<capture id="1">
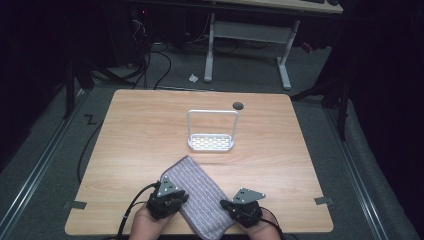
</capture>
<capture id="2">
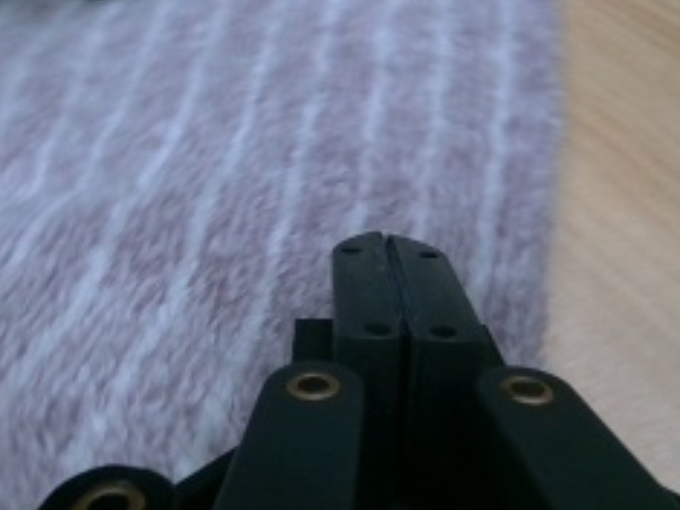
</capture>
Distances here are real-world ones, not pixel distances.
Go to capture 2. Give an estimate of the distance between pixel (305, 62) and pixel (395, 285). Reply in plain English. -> Straight line: 7.1cm.
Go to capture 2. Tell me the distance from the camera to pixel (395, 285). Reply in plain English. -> Approximately 8.9cm.
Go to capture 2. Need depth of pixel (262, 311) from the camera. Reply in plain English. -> 9.9cm, roughly.
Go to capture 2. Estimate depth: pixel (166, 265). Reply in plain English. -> 10.4cm, roughly.
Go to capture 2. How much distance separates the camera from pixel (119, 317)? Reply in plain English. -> Somewhere near 9.8cm.
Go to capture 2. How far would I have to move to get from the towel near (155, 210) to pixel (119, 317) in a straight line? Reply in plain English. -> Roughly 2.3cm in a straight line.
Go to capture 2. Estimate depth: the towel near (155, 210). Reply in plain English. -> 11.3cm.
